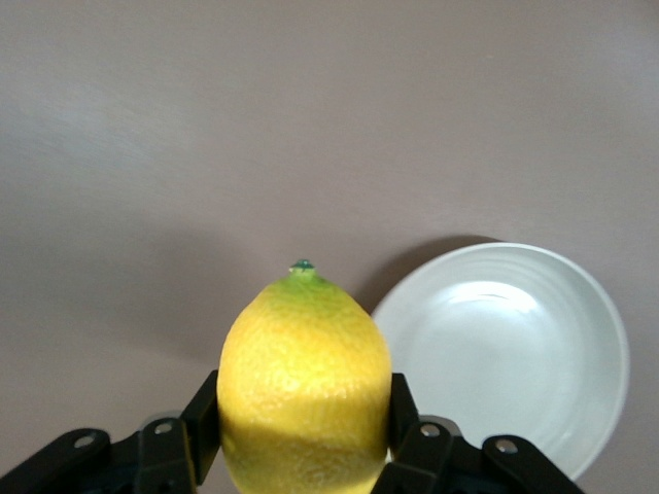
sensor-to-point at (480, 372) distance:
29 centimeters
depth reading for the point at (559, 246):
29 centimeters
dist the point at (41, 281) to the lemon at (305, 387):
23 centimeters
